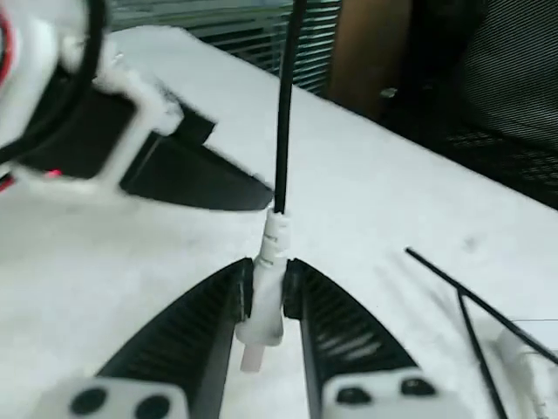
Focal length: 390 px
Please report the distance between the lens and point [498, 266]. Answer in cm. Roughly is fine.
Close to 33 centimeters.
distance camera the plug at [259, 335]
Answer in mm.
137 millimeters, roughly.
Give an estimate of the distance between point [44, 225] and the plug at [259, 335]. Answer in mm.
About 242 millimeters, straight-line.
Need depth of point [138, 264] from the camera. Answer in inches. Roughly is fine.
I'd estimate 11 inches.
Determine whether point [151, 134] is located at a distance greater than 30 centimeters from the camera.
no
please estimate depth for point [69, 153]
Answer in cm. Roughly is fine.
Looks like 13 centimeters.
